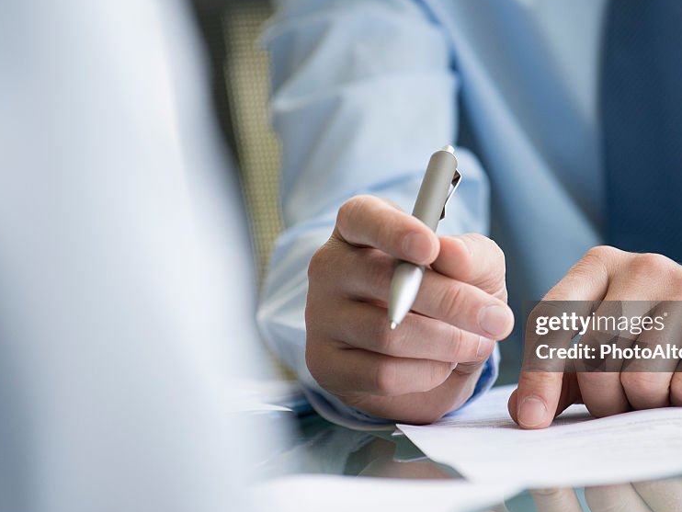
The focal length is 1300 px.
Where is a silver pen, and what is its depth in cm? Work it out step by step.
Position in the image: (431, 219)
Opposite edges: (392, 327), (450, 147)
Size in pixels = sqrt((450 - 392)^2 + (327 - 147)^2) = 189 px
Actual size: about 10.5 cm
Distance from the camera = focal length * actual size / size in pixels = 1300 * 10.5 / 189 = 72.2 cm
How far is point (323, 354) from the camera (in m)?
0.80
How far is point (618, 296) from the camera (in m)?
0.76
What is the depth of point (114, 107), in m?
0.45
